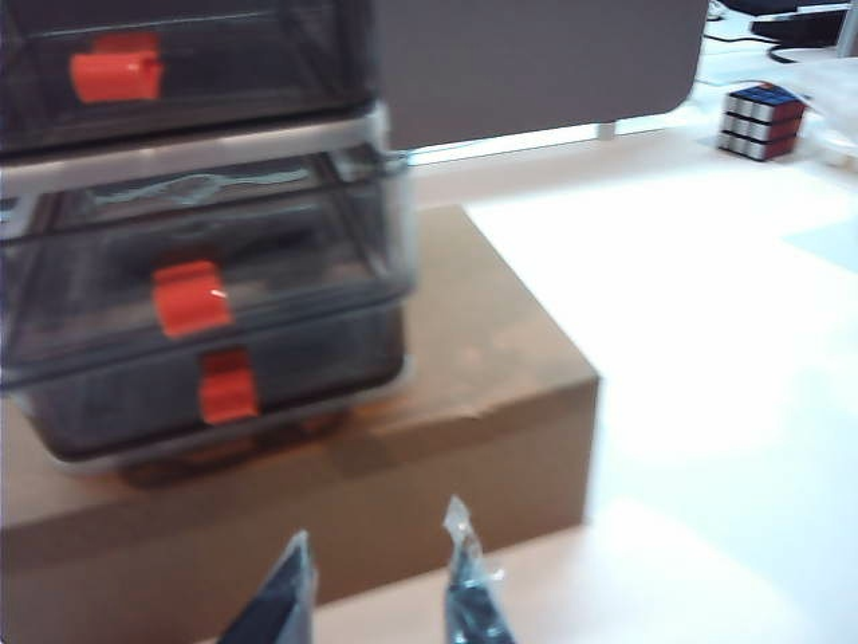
Operator: How far forward until the jaws are level with the brown cardboard box at (443, 444)? In m, please. Just the number.
Robot: 0.125
Operator: What's the sideways correction so the jaws line up with the bottom drawer at (229, 387)? In m, please.
Robot: 0.061 to the left
Operator: What left-right shift would put the TCP in line with the brown cardboard box at (443, 444)? In m, please.
Robot: 0.009 to the right
Operator: How far away along the pointing direction is the bottom drawer at (229, 387) from the gripper fingertips? In m, please. Just the number.
Robot: 0.101
